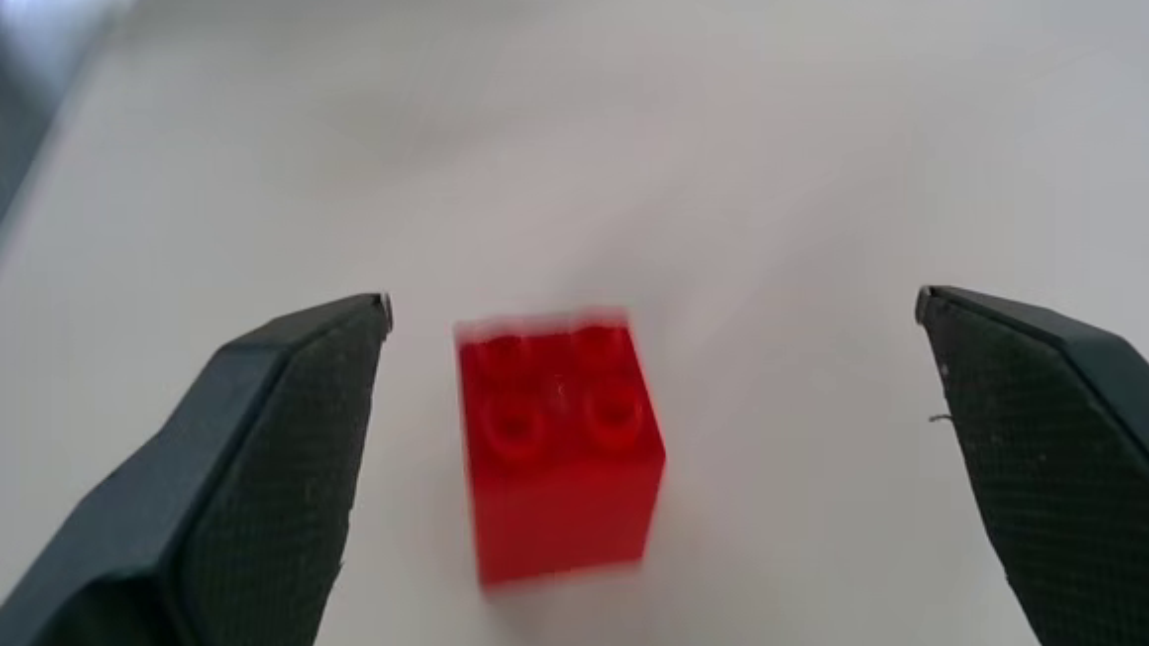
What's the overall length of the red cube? roughly 0.047 m
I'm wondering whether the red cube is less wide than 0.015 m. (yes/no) no
